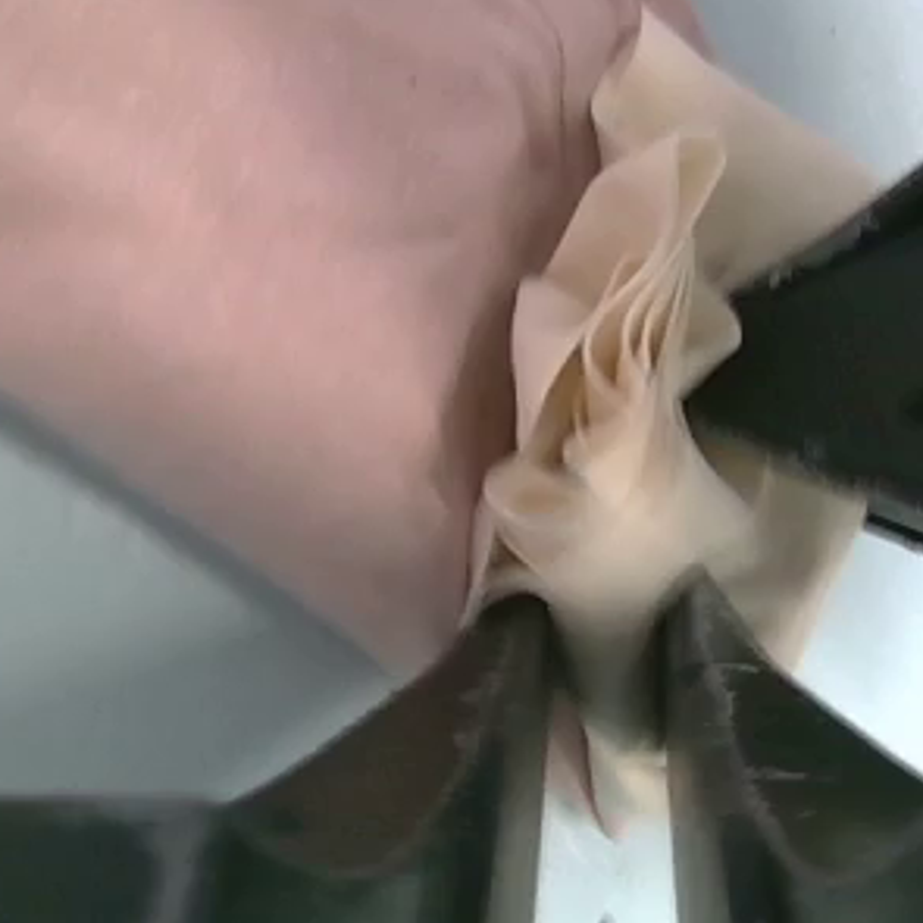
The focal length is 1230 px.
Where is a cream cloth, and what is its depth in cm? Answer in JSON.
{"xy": [614, 499], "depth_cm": 12.4}
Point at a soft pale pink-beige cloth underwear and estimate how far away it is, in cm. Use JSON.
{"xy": [142, 45], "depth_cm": 10.5}
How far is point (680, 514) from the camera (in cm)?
13.2
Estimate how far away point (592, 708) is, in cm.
14.3
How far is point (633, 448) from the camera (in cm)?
12.4
